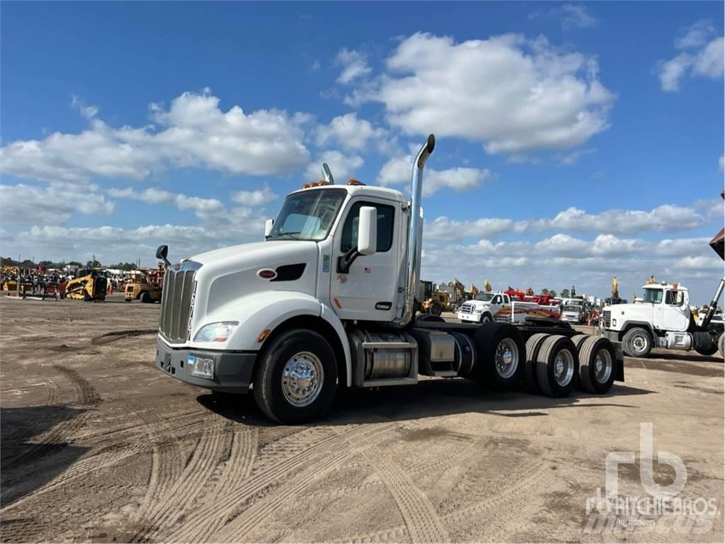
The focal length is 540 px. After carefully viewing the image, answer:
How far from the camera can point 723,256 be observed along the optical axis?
15.7m

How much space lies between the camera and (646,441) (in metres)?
6.63

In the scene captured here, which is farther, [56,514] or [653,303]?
[653,303]

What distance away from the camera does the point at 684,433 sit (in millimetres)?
7234

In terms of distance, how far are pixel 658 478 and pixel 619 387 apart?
7.08 m

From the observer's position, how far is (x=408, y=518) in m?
4.02

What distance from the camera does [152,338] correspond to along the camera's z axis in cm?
1577

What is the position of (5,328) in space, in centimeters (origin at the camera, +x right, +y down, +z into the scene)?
(-1100, 173, 1658)

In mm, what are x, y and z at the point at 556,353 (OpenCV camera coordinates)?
(3434, 1450, 9547)

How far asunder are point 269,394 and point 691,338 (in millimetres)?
19121

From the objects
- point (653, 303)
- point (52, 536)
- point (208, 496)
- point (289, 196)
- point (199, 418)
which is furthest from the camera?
point (653, 303)

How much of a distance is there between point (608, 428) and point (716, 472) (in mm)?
1740

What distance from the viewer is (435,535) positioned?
377cm

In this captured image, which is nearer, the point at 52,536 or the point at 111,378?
the point at 52,536

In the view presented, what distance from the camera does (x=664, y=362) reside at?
1902 cm

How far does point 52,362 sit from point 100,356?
1.11m

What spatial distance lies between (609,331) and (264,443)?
18423 millimetres

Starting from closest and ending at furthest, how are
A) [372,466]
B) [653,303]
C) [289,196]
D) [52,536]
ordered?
[52,536]
[372,466]
[289,196]
[653,303]

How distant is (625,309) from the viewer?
20609 mm

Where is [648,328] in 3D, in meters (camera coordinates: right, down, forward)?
(10.74, 2.12, 20.23)

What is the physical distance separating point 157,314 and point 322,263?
74.0 ft

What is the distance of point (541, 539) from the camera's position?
3.75 meters

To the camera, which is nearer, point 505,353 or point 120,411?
point 120,411
